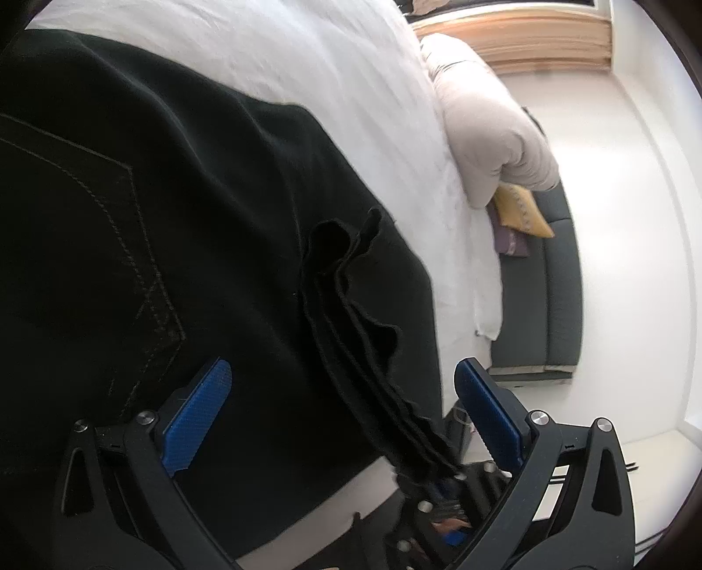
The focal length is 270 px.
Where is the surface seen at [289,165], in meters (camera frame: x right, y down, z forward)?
(-0.033, -0.072, 0.151)

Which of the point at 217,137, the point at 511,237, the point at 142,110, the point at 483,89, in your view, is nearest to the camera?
the point at 142,110

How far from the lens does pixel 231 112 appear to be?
113 millimetres

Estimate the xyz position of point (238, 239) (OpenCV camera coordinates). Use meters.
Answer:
(-0.051, -0.021, 0.124)

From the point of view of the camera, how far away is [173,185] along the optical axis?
0.094 meters

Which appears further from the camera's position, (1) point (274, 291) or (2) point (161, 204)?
(1) point (274, 291)

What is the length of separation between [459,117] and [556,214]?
1.125 meters

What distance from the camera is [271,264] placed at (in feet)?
0.456

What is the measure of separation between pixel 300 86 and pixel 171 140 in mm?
127

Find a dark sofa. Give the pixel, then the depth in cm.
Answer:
(562, 281), 131.0 cm

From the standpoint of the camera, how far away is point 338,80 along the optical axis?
0.213m

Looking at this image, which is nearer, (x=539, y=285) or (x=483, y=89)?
(x=483, y=89)

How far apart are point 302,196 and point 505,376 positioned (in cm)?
196.6

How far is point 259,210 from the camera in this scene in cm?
13.3

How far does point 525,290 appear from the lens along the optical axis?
1414mm

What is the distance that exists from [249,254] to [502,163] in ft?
3.663

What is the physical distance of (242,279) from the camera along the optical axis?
126mm

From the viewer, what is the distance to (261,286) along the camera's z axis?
0.442ft
